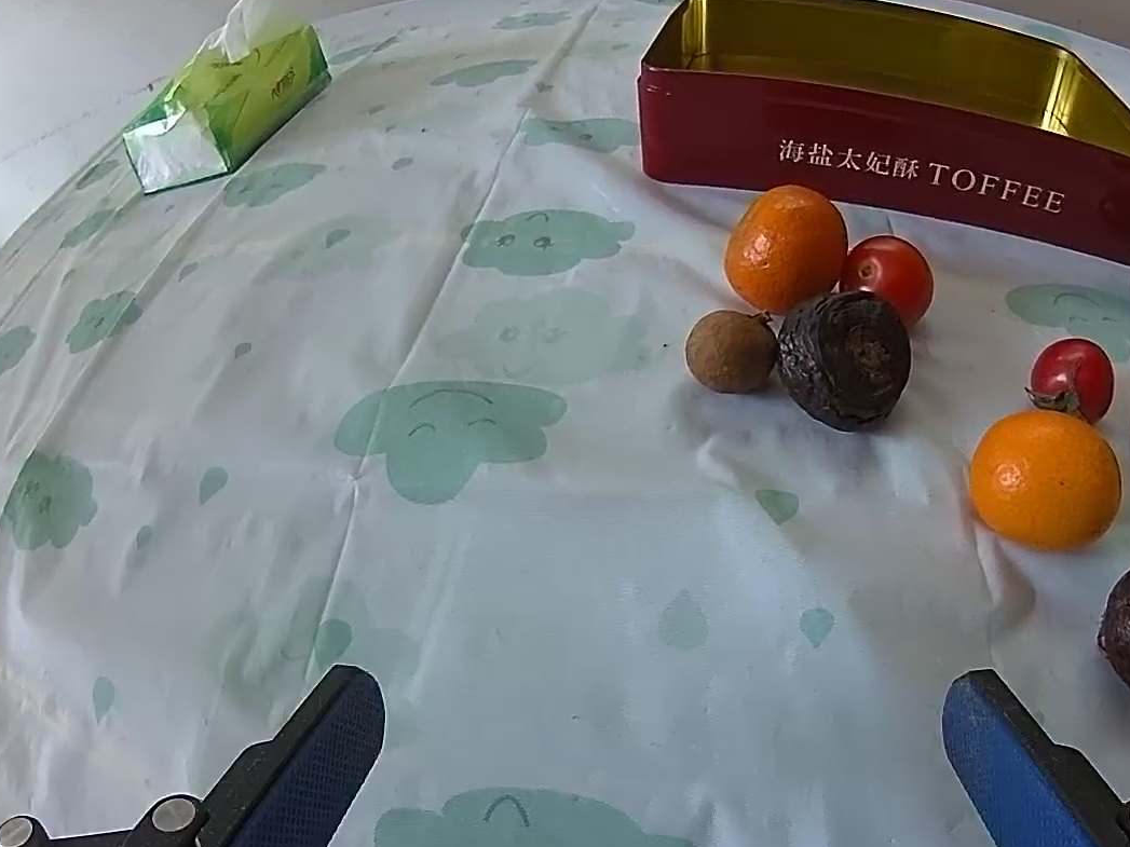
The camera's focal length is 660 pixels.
As far as I can tell, the dark wrinkled fruit seen at (841, 343) is 0.17 metres from the camera.
The camera is separated from the red fruit seen at (888, 265) by 0.19 metres.
